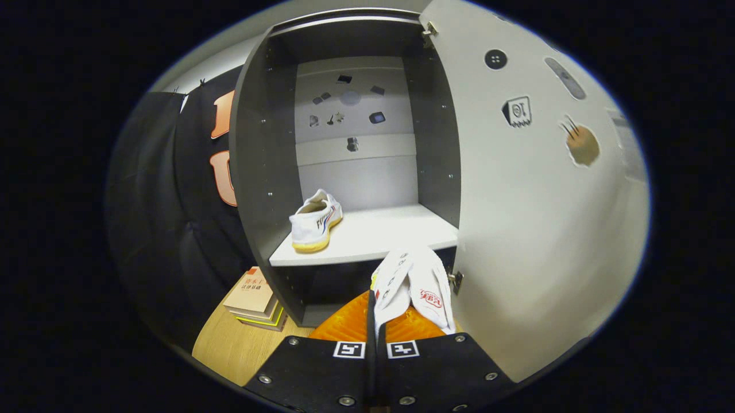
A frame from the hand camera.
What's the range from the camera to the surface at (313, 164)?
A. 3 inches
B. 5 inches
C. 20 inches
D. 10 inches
C
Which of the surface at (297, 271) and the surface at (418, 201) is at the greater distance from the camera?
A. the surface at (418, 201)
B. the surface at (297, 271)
A
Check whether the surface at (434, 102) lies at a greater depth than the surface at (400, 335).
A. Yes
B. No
A
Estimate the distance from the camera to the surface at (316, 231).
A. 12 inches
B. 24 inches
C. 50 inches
A
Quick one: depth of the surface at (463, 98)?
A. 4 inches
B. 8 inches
B
